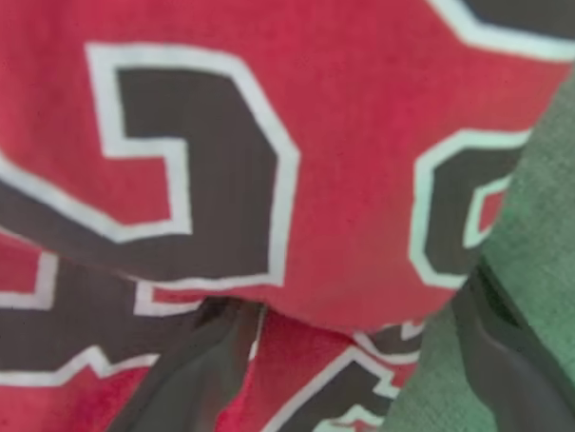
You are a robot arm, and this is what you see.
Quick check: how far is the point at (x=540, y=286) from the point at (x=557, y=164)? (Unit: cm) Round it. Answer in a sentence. The Euclidean distance from the point at (x=540, y=286) to the point at (x=557, y=164) measures 2 centimeters.
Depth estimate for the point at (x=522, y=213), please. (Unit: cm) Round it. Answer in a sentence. The photo places the point at (x=522, y=213) at a depth of 8 centimeters.
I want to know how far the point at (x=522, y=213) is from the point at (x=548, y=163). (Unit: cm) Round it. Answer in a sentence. Between the point at (x=522, y=213) and the point at (x=548, y=163), the distance is 1 centimeter.
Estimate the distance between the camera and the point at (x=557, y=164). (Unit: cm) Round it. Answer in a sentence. The range from the camera to the point at (x=557, y=164) is 7 centimeters.
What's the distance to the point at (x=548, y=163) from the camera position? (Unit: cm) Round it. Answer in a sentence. The camera sees the point at (x=548, y=163) at a depth of 7 centimeters.
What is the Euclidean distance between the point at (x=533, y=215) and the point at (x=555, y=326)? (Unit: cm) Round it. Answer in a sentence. The vector from the point at (x=533, y=215) to the point at (x=555, y=326) has a length of 2 centimeters.
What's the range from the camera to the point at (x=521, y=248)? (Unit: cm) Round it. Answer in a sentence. The point at (x=521, y=248) lies at roughly 8 centimeters from the camera.
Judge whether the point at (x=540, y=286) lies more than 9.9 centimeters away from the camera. no
